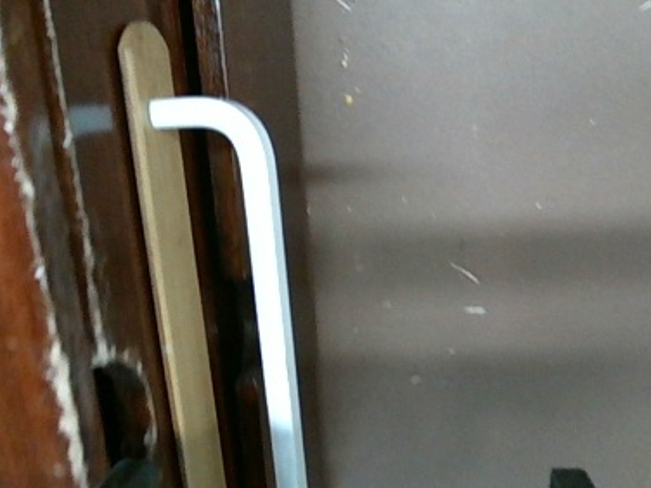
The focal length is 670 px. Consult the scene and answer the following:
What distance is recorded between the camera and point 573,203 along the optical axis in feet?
1.06

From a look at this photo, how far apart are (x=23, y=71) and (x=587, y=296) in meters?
0.28

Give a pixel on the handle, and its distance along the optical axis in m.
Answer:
(277, 345), 0.199 m

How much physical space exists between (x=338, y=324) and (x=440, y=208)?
0.08 meters

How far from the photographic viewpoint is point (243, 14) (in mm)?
244

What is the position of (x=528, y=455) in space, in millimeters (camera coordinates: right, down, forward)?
(112, 116, 358)

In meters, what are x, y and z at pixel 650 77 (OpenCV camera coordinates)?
(0.151, -0.077, 0.304)

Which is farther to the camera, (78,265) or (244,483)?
(244,483)

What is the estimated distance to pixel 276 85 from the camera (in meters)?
0.29

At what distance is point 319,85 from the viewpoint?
33.2cm

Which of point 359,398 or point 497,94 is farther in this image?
point 359,398

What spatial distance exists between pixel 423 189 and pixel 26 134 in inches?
8.78

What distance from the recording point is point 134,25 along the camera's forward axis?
0.18 m

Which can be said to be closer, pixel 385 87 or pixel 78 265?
pixel 78 265

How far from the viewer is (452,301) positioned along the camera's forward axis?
34.5 cm

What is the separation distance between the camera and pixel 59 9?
14.9 cm

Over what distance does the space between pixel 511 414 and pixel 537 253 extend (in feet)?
0.30

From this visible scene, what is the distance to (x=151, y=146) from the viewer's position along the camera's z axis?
18.5 cm
